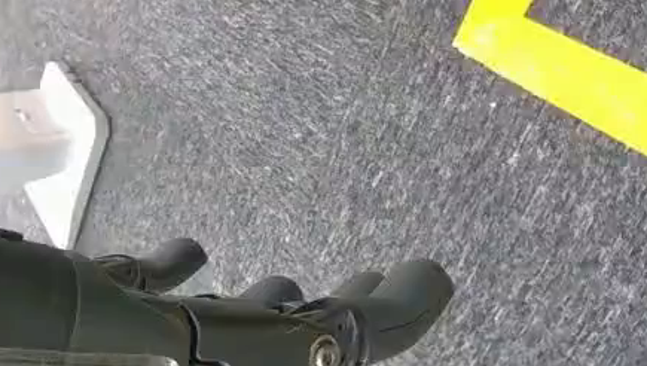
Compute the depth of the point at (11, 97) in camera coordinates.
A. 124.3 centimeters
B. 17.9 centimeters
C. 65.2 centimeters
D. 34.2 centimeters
A

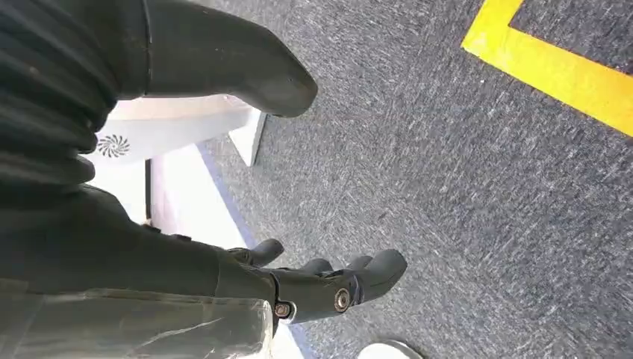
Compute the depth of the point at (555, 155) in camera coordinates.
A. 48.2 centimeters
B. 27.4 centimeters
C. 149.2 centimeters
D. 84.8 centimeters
A

